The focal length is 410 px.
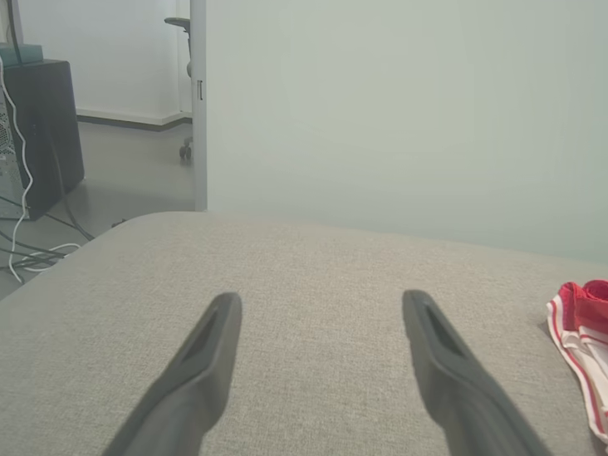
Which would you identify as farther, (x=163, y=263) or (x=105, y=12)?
(x=105, y=12)

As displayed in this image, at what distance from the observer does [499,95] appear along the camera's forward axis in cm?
75.2

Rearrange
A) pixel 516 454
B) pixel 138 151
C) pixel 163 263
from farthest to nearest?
pixel 138 151
pixel 163 263
pixel 516 454

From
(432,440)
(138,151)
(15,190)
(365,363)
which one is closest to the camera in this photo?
(432,440)

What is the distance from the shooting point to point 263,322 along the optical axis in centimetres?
32.6

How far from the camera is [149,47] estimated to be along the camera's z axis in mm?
2742

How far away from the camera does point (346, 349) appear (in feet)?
0.989

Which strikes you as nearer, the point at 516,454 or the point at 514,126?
the point at 516,454

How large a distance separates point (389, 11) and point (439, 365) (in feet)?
2.564

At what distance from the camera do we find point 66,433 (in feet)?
0.754

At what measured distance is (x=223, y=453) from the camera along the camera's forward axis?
0.220m

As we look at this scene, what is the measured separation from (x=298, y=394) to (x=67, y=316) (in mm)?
207

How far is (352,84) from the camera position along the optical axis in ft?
2.584

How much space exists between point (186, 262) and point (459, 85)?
60.4 centimetres

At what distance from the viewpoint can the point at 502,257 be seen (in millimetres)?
497

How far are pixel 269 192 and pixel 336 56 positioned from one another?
0.295 m

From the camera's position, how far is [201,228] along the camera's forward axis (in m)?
0.517

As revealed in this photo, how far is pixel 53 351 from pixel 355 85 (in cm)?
66.8

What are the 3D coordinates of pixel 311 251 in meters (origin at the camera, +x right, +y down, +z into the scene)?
(0.009, 0.027, 0.464)

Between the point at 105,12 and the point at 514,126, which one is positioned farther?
the point at 105,12

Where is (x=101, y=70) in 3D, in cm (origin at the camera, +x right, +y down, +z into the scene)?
(-131.8, -102.5, 283.8)

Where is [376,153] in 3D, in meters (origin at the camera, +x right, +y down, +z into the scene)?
(0.145, -0.147, 0.825)

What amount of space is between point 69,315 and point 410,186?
66.8cm
